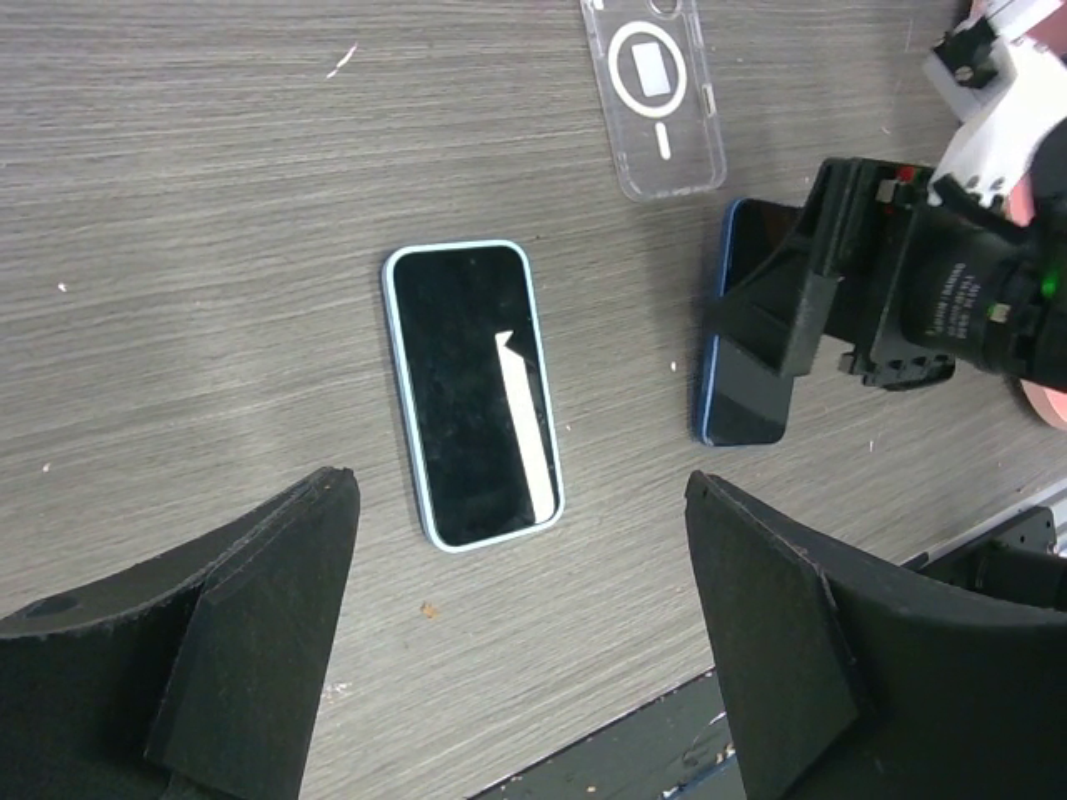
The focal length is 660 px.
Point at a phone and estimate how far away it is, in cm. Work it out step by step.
Location: (460, 309)
Opposite edges: (451, 244), (497, 542)
Size in the image = √((497 - 451)² + (542 - 244)²) = 302 px
Real size ≈ 15.0 cm
Distance = focal length · real size / size in the image = 660 · 15.0 / 302 = 32.8 cm
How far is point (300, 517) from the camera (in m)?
0.112
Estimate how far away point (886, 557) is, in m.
0.479
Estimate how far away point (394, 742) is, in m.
0.320
